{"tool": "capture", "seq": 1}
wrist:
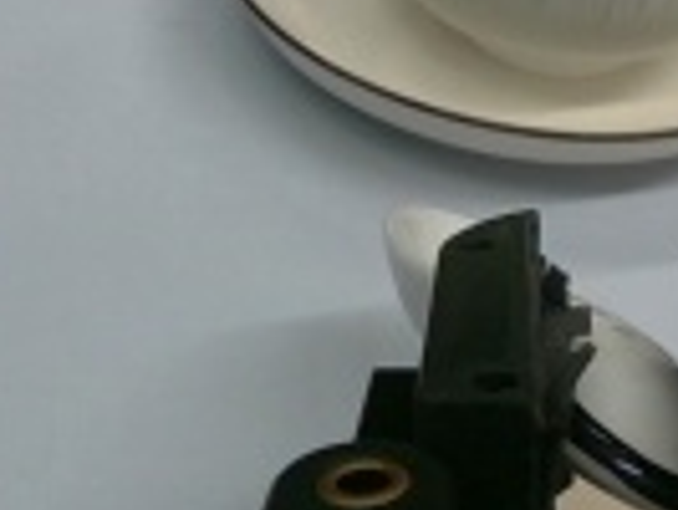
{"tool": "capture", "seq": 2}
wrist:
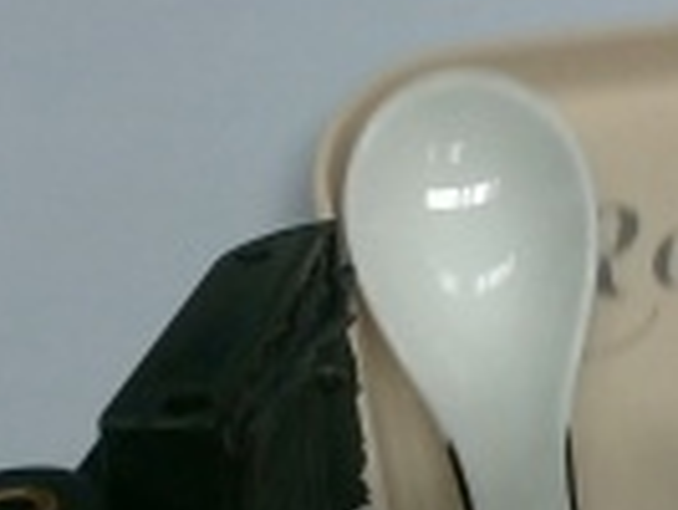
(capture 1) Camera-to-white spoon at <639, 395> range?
Approximately 3.7 inches.
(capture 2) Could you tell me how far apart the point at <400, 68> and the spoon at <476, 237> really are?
Approximately 1.6 inches.
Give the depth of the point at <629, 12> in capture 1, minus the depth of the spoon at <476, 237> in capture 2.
1.8 inches.
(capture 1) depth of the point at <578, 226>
Approximately 10.5 inches.
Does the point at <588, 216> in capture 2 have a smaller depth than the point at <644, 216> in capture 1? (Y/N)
Y.
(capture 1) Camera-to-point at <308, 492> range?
Approximately 2.8 inches.
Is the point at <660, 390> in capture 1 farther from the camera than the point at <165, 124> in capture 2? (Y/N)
N.
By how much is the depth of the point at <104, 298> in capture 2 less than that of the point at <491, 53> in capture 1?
3.6 inches.
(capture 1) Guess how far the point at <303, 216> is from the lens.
Approximately 10.6 inches.
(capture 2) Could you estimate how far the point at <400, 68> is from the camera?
Approximately 8.5 inches.
